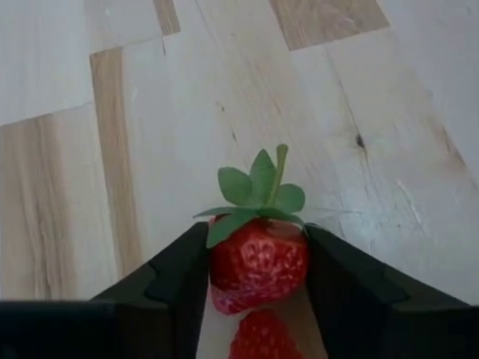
### The gripper needs to line up with the larger strawberry @ x=257, y=244; what side-to-side move does that take? Report lengths in meters.
left: 0.002

### what depth is the larger strawberry @ x=257, y=244 at
Report lengths in meters. Just the number.
0.090

